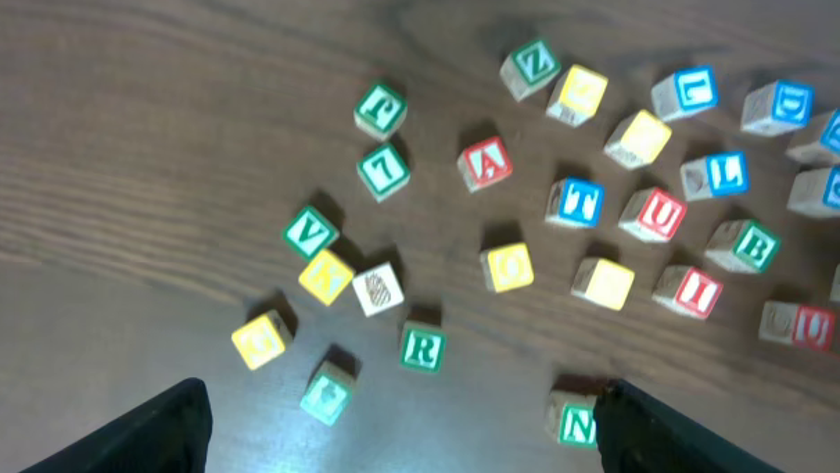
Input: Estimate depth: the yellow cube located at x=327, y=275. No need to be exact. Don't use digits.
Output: Three hundred thirty millimetres
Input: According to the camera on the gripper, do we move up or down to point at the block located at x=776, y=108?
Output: Up
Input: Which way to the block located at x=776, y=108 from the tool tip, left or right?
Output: Right
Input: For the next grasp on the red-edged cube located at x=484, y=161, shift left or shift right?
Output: Right
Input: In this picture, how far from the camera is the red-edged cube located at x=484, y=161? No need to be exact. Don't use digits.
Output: Three hundred thirty-six millimetres
